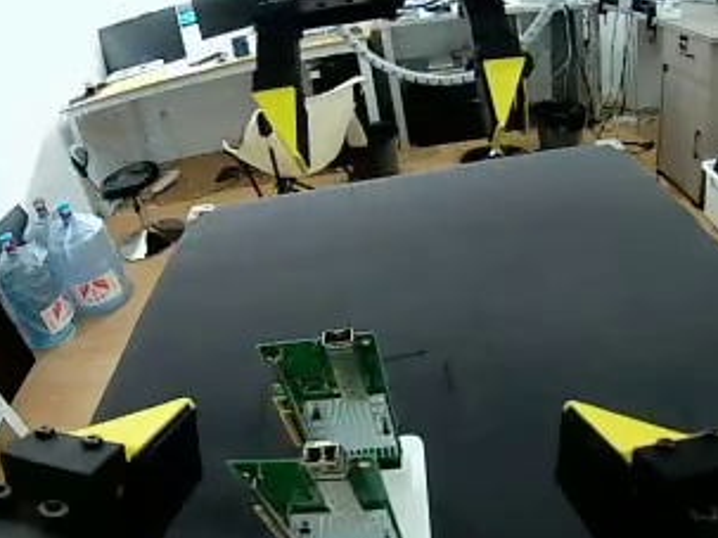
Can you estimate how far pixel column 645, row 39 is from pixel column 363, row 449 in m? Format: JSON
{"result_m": 2.7}
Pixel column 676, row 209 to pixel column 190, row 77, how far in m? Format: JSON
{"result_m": 2.3}
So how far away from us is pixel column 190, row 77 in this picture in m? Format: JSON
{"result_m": 2.3}
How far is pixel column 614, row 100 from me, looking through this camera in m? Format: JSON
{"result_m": 2.5}
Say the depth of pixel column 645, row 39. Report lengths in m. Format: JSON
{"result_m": 2.1}
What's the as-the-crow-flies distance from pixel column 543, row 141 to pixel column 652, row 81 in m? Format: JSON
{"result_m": 0.8}
